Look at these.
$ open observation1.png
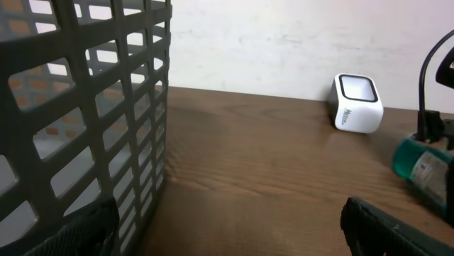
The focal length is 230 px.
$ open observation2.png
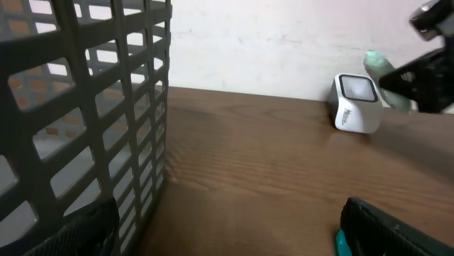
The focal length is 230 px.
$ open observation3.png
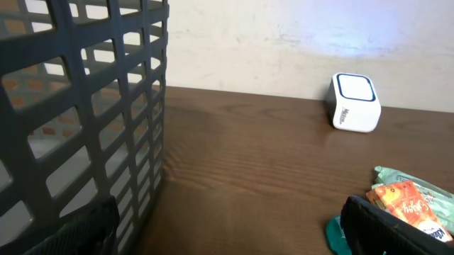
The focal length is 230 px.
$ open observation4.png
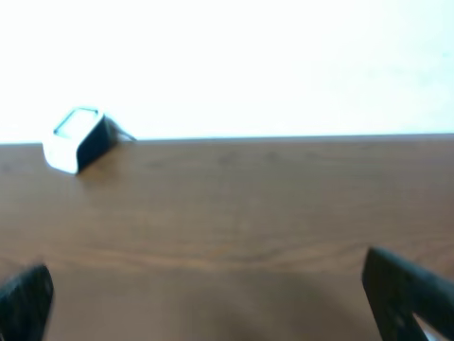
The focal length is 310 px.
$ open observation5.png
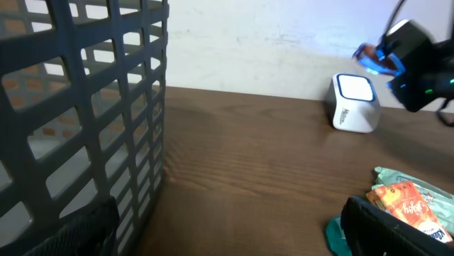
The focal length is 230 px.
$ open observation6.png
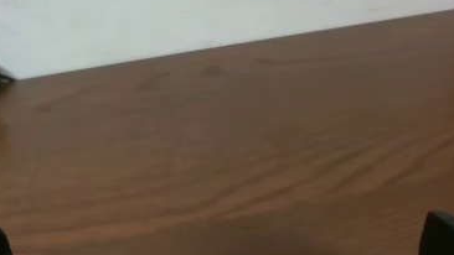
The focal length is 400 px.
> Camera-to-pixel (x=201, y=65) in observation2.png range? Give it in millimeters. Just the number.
567
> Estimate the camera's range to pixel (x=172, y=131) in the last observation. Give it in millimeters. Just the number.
428
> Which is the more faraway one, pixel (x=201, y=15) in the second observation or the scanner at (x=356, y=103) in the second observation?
pixel (x=201, y=15) in the second observation
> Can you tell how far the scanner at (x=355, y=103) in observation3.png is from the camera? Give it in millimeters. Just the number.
445
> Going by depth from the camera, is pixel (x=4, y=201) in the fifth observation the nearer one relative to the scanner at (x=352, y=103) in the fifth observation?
Yes
